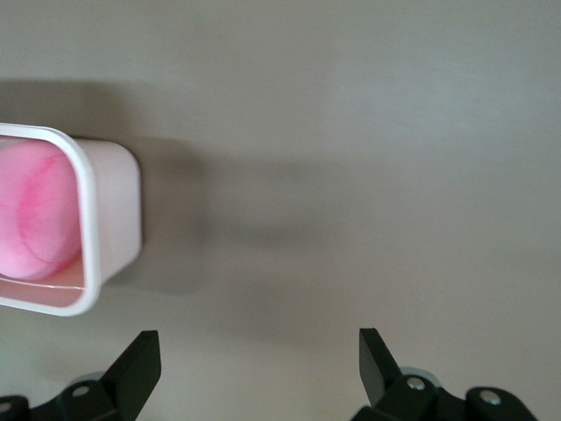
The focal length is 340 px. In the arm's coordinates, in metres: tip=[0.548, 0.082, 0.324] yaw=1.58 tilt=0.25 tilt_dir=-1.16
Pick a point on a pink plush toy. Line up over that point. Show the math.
Pink plush toy: at (39, 212)
Where the gripper would land: (326, 207)
Error right in the picture ≈ -0.336 m
Error up in the picture ≈ 0.010 m
Picture right, in the arm's axes = (cos(yaw), sin(yaw)) = (cos(1.58), sin(1.58)) = (-0.009, 1.000)
Picture up, in the arm's axes = (-sin(yaw), cos(yaw)) = (-1.000, -0.009)
Move = error right · picture right + error up · picture up = -0.336 · (-0.009, 1.000) + 0.010 · (-1.000, -0.009) = (-0.007, -0.336) m
Goal = tip + move = (0.548, 0.082) + (-0.007, -0.336) = (0.541, -0.254) m
Distance to move = √((-0.007)² + (-0.336)²) = 0.336 m
Lined up before moving (within 0.02 m)? 0.336 ≥ 0.02, so no
